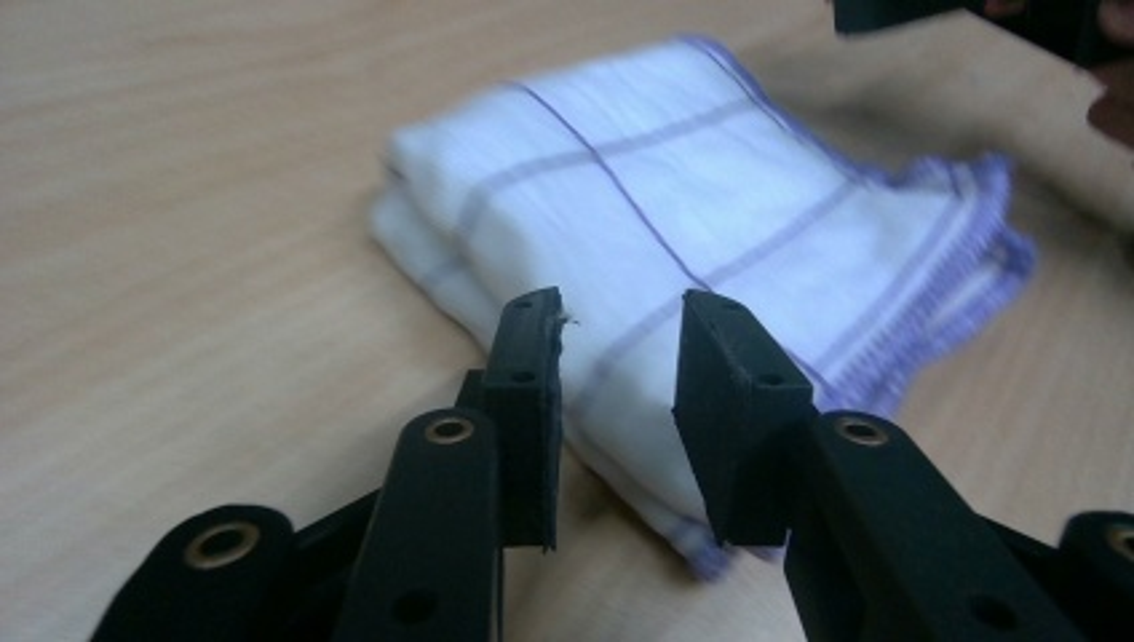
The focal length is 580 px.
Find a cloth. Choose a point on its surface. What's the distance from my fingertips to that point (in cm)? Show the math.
Where the fingertips would meet: pixel (616, 360), depth ≈ 11.4 cm
Cloth: pixel (696, 228), depth ≈ 15.4 cm
Forward = object depth − fingertip depth = 15.4 − 11.4 = 4.0 cm
Right of the fingertips ≈ 2.5 cm
Down from the fingertips ≈ -3.2 cm
Total distance = √(forward² + right² + down²) = √(4.0² + 2.5² + (-3.2)²) = 5.7 cm
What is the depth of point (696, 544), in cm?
11.5
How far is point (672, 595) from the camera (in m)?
0.116
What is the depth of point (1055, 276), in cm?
20.8
